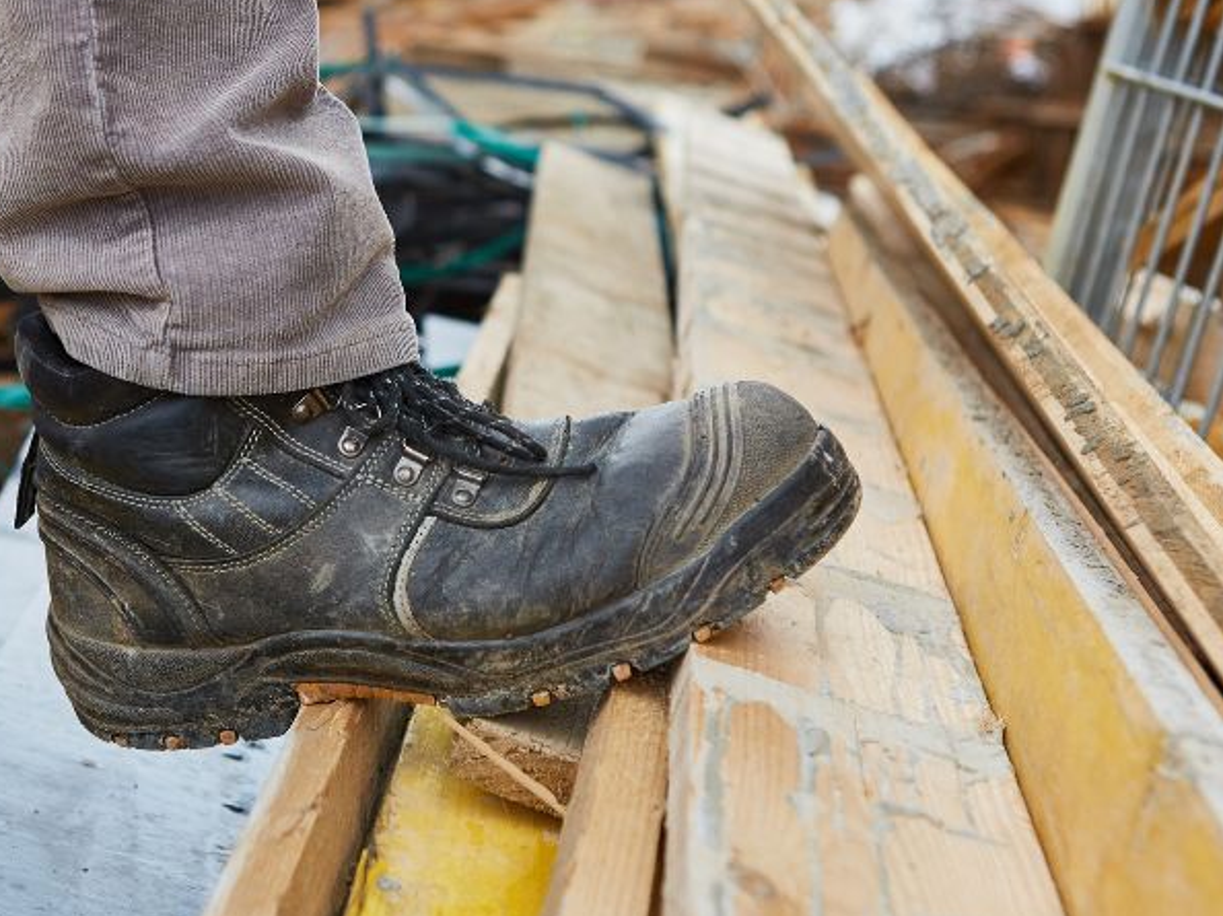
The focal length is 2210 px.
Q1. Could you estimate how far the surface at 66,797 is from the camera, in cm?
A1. 91.4 cm or so.

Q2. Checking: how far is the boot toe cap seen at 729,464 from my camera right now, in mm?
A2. Somewhere near 798 mm.

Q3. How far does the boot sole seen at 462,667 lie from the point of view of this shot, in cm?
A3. Somewhere near 80.0 cm.

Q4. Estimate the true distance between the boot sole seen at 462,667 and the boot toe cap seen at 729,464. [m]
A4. About 0.121 m.

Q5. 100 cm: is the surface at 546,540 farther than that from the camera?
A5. no

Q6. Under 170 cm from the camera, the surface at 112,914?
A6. yes

